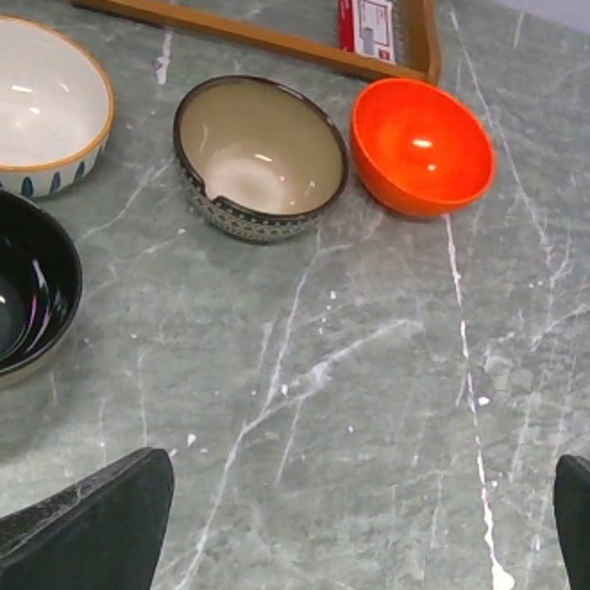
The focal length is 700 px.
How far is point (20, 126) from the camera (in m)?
0.429
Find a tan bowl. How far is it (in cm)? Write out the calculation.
Pixel: (263, 158)
Edge pixels: (238, 75), (286, 236)
Size in the image = sqrt((286 - 238)^2 + (236 - 75)^2) = 168 px
True size ≈ 11.2 cm
Distance from the camera = focal length * true size / size in the image = 700 * 11.2 / 168 = 46.7 cm
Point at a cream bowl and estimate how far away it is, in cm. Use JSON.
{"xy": [4, 101], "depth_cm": 42.7}
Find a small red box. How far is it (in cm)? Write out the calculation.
Pixel: (362, 15)
Edge pixels: (338, 28), (392, 28)
Size in the image = 392 - 338 = 54 px
True size ≈ 4.6 cm
Distance from the camera = focal length * true size / size in the image = 700 * 4.6 / 54 = 59.6 cm
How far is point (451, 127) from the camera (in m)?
0.534
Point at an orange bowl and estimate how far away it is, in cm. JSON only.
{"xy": [422, 149], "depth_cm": 54.0}
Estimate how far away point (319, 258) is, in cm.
49.0
